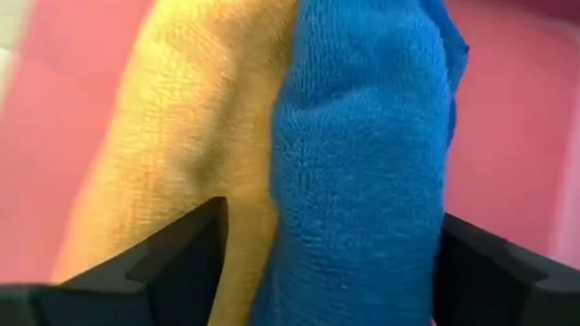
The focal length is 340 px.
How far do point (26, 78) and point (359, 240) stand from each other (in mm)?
169

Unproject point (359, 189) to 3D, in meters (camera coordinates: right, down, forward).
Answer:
(0.017, 0.007, 0.085)

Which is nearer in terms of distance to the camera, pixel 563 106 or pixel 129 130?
pixel 129 130

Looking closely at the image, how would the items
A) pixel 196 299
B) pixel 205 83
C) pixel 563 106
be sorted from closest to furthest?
pixel 196 299, pixel 205 83, pixel 563 106

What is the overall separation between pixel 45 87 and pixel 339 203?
151mm

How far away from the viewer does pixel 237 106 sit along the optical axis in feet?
0.36

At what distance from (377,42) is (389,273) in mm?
60

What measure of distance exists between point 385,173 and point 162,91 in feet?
0.22

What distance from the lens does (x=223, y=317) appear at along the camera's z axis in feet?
0.34

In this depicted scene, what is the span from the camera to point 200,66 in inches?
3.96

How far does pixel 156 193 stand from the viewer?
9.5 centimetres

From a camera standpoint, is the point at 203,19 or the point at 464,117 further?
the point at 464,117

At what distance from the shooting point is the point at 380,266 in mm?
82

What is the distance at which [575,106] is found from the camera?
5.48 inches

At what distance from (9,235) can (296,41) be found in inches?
6.04

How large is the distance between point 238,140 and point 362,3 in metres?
0.06

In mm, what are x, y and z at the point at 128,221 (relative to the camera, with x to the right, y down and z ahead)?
(-45, 16, 93)

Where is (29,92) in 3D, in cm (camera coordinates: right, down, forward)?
(-12.2, -3.3, 15.5)

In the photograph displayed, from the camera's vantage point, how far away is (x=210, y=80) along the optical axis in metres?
0.10

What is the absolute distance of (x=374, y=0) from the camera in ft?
0.32

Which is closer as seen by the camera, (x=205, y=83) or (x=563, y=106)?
(x=205, y=83)

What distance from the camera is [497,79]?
0.466 ft

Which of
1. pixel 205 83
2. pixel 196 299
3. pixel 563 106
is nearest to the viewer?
pixel 196 299
